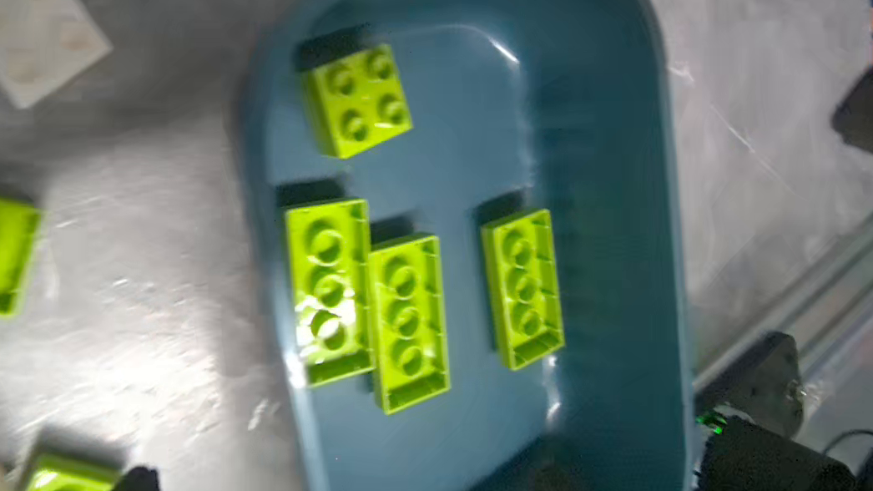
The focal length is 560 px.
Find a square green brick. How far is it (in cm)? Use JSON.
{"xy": [356, 103], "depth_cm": 20.2}
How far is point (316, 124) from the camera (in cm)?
21.0
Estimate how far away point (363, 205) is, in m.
0.209
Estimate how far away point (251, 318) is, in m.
0.213
